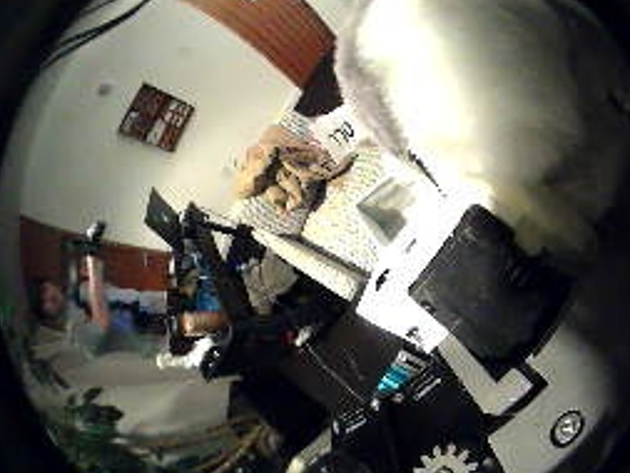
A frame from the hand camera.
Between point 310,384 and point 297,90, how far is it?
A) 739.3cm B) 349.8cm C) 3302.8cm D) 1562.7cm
B)
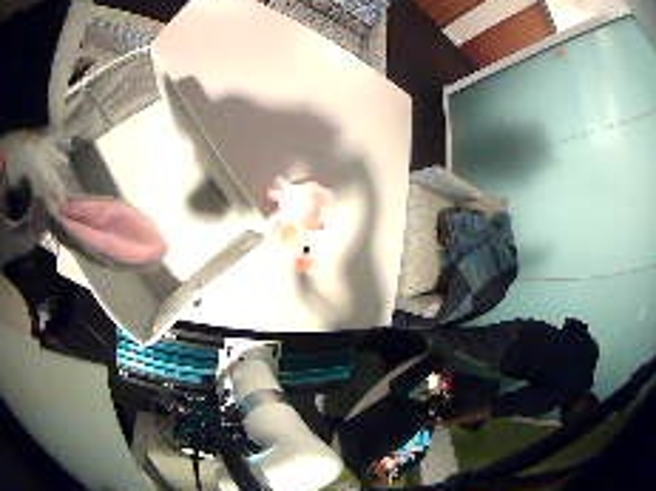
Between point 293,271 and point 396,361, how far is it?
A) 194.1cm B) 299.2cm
A)
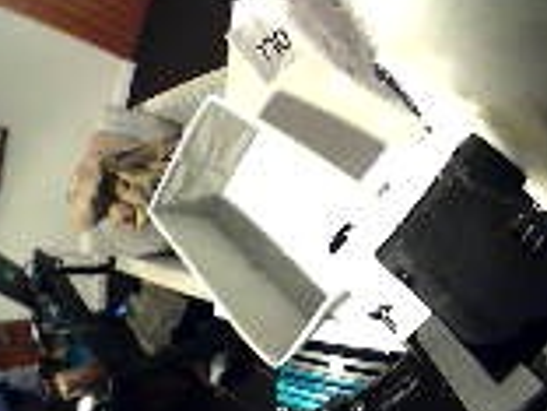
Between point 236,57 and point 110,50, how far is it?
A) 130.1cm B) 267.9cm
B)
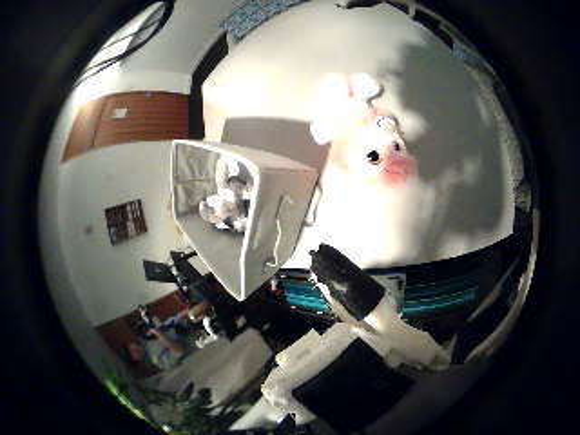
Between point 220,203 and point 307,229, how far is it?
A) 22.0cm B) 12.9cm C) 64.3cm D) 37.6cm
A)
